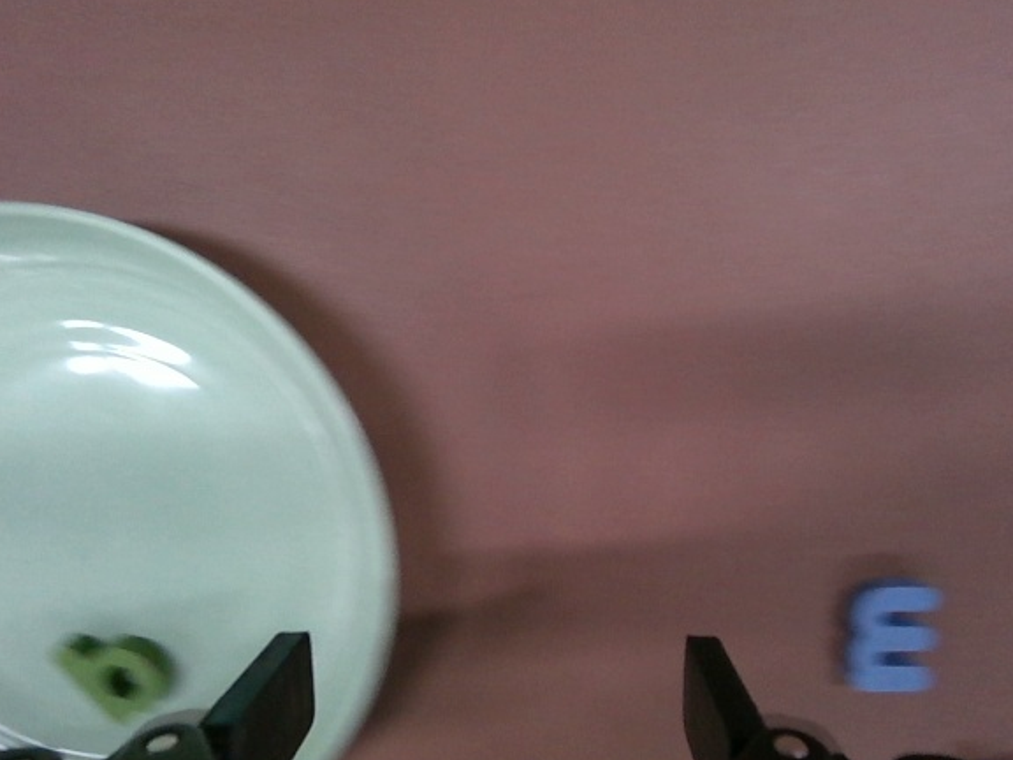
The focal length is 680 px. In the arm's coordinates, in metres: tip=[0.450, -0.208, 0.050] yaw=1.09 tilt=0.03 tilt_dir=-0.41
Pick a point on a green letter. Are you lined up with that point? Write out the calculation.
Green letter: at (116, 671)
Spot straight below the gripper: (508, 589)
Offset right in the picture ≈ -0.128 m
Offset up in the picture ≈ -0.024 m
Picture right, in the arm's axes = (cos(yaw), sin(yaw)) = (cos(1.09), sin(1.09)) = (0.462, 0.887)
Picture up, in the arm's axes = (-sin(yaw), cos(yaw)) = (-0.887, 0.462)
Move = offset right × picture right + offset up × picture up = -0.128 × (0.462, 0.887) + (-0.024) × (-0.887, 0.462) = (-0.038, -0.125) m
Target = tip + move = (0.450, -0.208) + (-0.038, -0.125) = (0.412, -0.333) m
Length of the move = √((-0.038)² + (-0.125)²) = 0.131 m
Lined up (within 0.02 m)? 0.131 ≥ 0.02, so no
